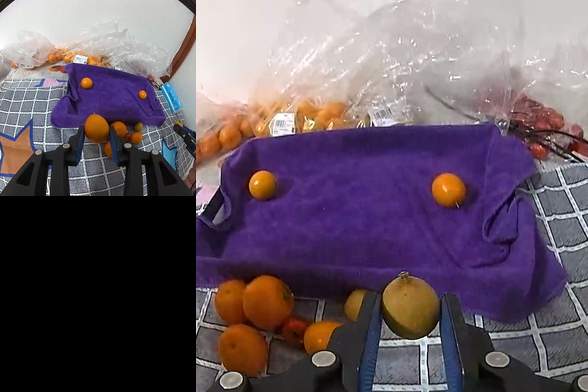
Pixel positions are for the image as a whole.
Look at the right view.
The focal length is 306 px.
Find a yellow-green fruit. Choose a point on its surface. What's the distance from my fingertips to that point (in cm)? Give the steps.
Where the fingertips would meet: at (413, 309), depth ≈ 12.9 cm
Yellow-green fruit: at (411, 306), depth ≈ 11.0 cm
Ahead = object depth - fingertip depth = 11.0 - 12.9 = -1.9 cm
Right of the fingertips ≈ -0.1 cm
Down from the fingertips ≈ -0.6 cm
Straight-line distance = √(ahead² + right² + down²) = √((-1.9)² + (-0.1)² + (-0.6)²) = 2.0 cm
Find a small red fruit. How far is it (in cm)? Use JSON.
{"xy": [294, 329], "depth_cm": 20.9}
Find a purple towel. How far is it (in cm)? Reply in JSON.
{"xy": [365, 225], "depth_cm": 29.2}
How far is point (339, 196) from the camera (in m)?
0.323
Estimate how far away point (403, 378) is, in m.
0.195
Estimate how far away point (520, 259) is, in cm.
22.1
